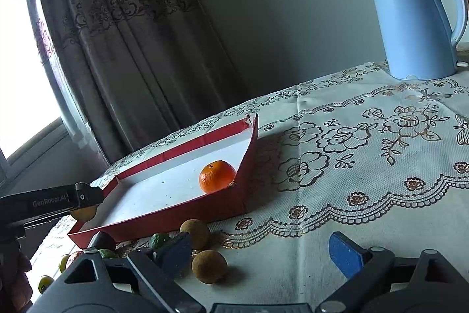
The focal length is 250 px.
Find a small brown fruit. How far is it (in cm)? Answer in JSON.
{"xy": [209, 265], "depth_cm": 17.4}
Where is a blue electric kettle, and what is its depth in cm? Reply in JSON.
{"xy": [420, 40], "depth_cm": 31.8}
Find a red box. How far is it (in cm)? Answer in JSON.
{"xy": [138, 207], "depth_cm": 35.9}
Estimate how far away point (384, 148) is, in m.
0.239
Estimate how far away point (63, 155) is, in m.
0.797
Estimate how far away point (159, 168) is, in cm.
43.8
